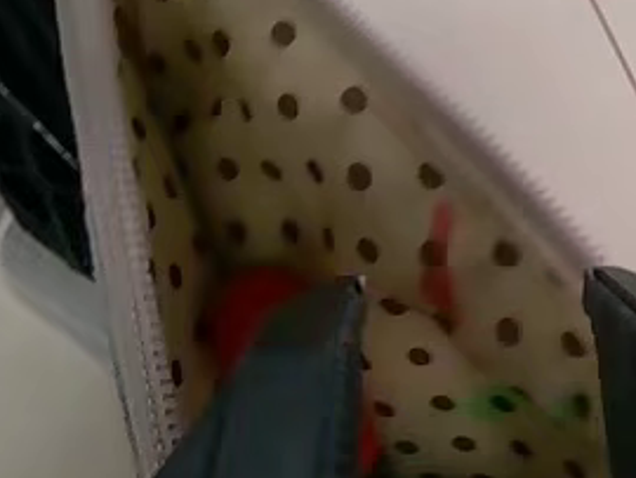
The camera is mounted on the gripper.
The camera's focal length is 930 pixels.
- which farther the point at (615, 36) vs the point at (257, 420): The point at (615, 36)
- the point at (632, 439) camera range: 7.9 cm
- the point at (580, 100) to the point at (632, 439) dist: 29.4 cm
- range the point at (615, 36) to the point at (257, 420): 35.0 cm
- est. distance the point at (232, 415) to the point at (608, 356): 3.8 cm
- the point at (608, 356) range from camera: 8.7 cm
